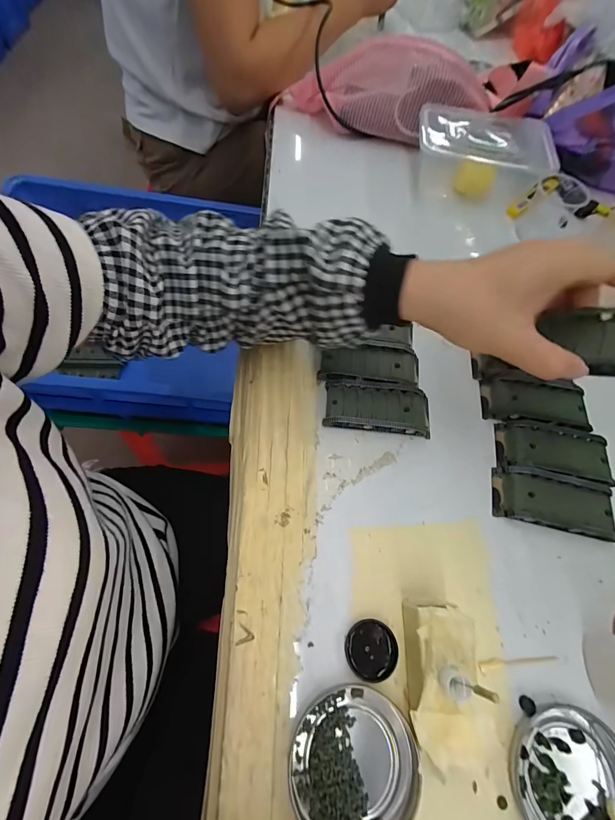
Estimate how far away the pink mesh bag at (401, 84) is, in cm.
47.8
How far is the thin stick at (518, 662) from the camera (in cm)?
24.0
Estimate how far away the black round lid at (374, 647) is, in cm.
23.7
